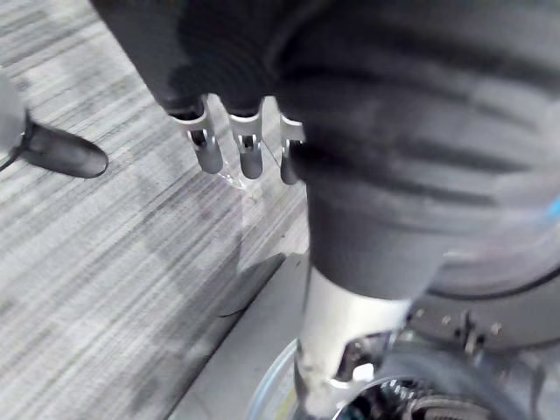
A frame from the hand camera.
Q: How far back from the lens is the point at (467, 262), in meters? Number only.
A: 0.290
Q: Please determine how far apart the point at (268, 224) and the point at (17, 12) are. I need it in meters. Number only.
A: 0.557
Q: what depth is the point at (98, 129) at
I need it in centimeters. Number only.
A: 44.4
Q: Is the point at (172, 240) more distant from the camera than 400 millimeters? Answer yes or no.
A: yes
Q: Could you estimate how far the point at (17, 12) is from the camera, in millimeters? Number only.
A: 373
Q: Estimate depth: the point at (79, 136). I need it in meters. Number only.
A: 0.428
